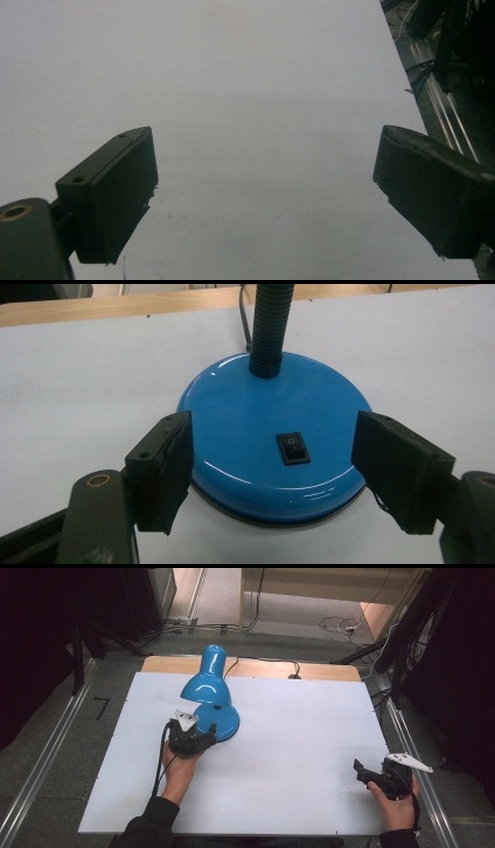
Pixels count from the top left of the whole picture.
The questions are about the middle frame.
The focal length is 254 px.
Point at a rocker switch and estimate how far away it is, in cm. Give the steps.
Location: (293, 447)
Edges: (282, 452), (304, 444)
Size in pixels = √((304 − 282)² + (452 − 444)²) = 23 px
Actual size ≈ 1.4 cm
Distance from the camera = focal length × actual size ÷ size in pixels = 254 × 1.4 ÷ 23 = 15.5 cm
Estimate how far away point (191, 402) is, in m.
0.17
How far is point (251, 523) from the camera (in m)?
0.14
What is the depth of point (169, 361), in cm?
23.5
